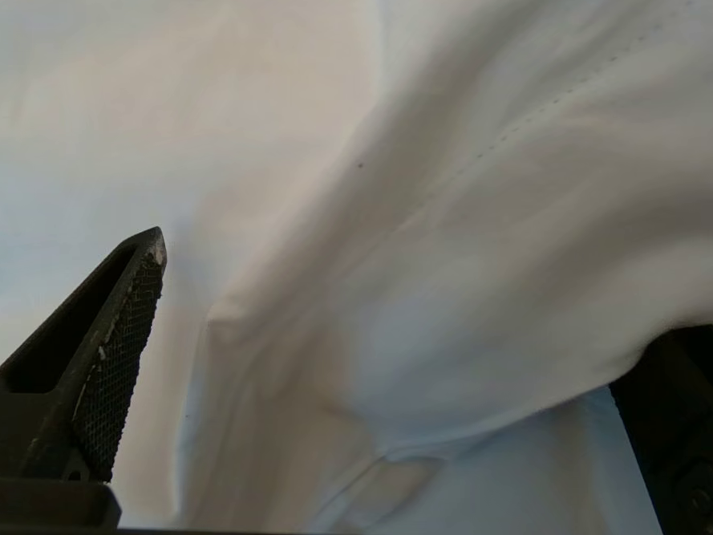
From the look of it, point (81, 42) is 134 mm from the camera.
The depth of point (135, 220) is 126 mm.
Point (24, 6) is at a depth of 137 mm.
